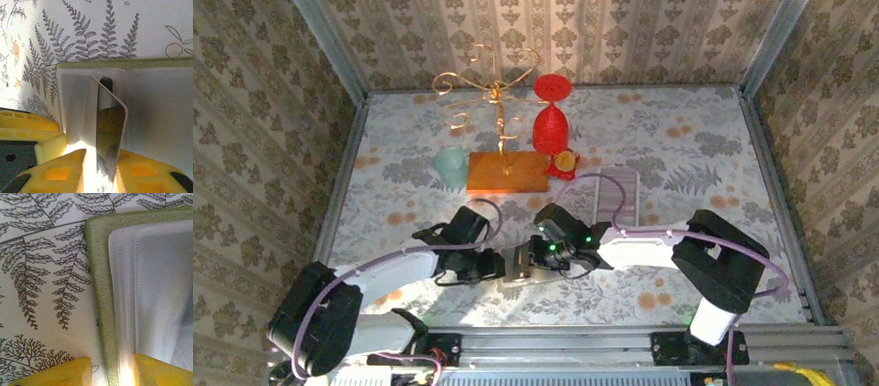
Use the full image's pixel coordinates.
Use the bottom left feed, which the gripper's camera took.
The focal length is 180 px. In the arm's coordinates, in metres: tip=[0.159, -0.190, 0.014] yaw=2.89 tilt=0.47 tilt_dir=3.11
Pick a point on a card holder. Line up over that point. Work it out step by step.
Card holder: pixel (96, 278)
Spot straight below the gripper: (109, 360)
Error right in the image ≈ -0.005 m
Error up in the image ≈ 0.045 m
Image right, in the arm's axes = (cos(yaw), sin(yaw)) = (cos(2.89), sin(2.89)) = (-0.969, 0.249)
Image up, in the arm's axes = (-sin(yaw), cos(yaw)) = (-0.249, -0.969)
Move = error right · image right + error up · image up = -0.005 · (-0.969, 0.249) + 0.045 · (-0.249, -0.969) = (-0.006, -0.045) m
Goal = tip + move = (0.159, -0.190) + (-0.006, -0.045) = (0.153, -0.235) m
Distance to move = √((-0.006)² + (-0.045)²) = 0.045 m
Already lined up (within 0.02 m)? 0.045 ≥ 0.02, so no
